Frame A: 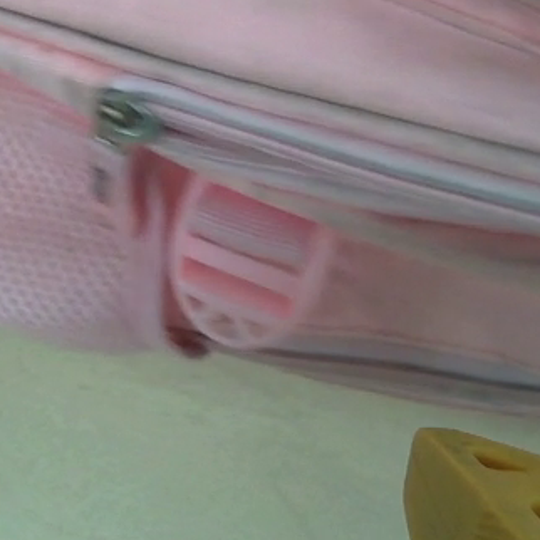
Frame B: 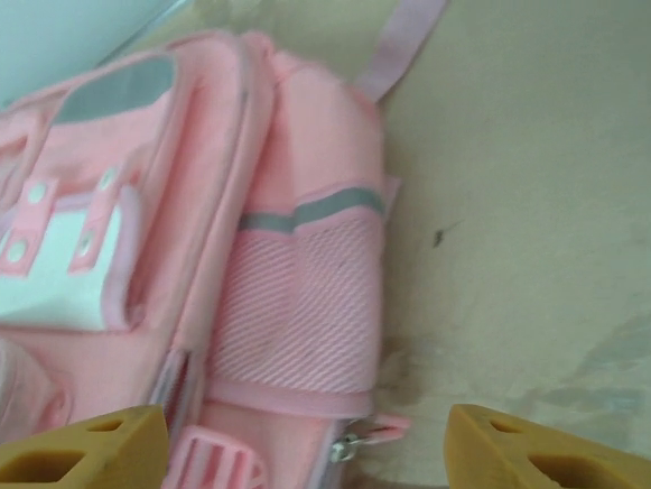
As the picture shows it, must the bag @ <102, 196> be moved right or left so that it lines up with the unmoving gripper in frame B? Right.
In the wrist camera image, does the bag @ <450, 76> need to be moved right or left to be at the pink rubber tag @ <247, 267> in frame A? Left.
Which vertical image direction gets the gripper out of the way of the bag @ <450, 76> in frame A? Down.
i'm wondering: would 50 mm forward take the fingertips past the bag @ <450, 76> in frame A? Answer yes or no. Yes.
